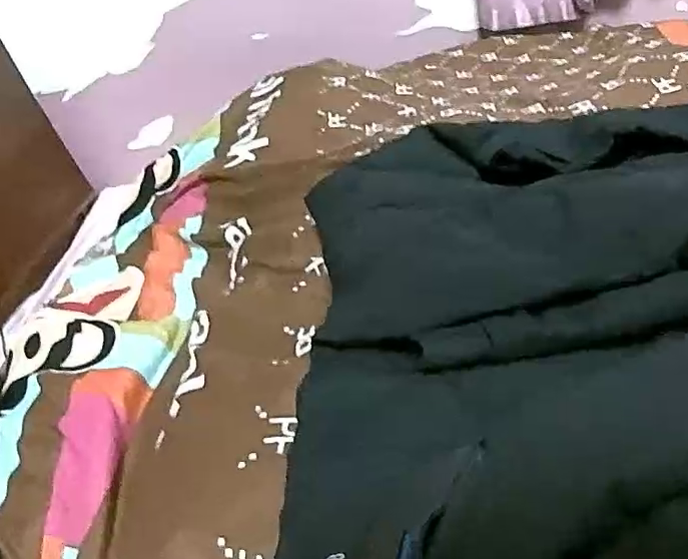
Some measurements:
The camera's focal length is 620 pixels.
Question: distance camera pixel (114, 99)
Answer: Approximately 1.298 m.

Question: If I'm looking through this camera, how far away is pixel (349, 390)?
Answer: Approximately 0.326 m.

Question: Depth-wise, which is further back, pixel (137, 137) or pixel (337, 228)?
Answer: Pixel (137, 137).

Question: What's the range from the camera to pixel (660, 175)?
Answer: Approximately 0.340 m.

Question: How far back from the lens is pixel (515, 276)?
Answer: Approximately 0.329 m.

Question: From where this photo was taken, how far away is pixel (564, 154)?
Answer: Approximately 0.451 m.

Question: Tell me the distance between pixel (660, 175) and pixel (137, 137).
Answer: Approximately 1.239 m.

